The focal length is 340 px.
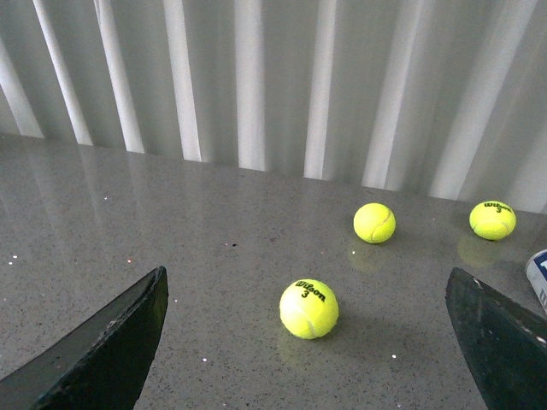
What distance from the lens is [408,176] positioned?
0.708 m

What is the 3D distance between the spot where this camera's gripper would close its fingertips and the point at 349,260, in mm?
444

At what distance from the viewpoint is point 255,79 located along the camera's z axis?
2.211ft

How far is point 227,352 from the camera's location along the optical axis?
1.250 feet

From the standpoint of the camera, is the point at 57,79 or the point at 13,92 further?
the point at 13,92

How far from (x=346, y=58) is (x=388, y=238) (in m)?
0.332

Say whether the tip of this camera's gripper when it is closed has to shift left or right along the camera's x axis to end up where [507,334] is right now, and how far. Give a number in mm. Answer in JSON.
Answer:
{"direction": "right", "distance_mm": 44}

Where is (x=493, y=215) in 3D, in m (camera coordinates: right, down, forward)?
(0.369, 0.010, 0.567)

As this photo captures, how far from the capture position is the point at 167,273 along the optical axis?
1.590 feet

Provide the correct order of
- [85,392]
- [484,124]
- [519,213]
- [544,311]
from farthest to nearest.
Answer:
[519,213] > [484,124] > [544,311] > [85,392]

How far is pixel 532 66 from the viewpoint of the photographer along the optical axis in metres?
0.554

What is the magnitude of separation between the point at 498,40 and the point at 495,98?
0.311ft

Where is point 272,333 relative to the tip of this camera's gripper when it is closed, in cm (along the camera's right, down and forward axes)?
(-1.0, 12.6, 30.4)

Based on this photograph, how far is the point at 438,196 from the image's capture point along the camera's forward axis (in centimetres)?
71.9

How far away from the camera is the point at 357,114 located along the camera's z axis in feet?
2.181

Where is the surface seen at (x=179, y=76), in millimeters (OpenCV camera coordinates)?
(-196, -279, 709)

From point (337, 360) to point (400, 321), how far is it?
0.107m

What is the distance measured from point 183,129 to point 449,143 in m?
0.564

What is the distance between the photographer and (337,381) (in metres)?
0.357

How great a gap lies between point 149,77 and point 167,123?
0.104 meters

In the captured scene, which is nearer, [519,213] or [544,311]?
[544,311]

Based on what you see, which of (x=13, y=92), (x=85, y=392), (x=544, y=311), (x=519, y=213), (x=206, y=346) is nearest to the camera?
(x=85, y=392)

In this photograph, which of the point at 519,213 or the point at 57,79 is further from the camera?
the point at 57,79

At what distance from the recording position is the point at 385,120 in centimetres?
65.9

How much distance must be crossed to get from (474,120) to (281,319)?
0.517 metres

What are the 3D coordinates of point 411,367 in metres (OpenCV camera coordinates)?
(0.153, 0.175, 0.374)

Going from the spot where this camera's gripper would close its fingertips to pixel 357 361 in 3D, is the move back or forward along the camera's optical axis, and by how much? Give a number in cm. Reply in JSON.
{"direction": "forward", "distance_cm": 27.7}
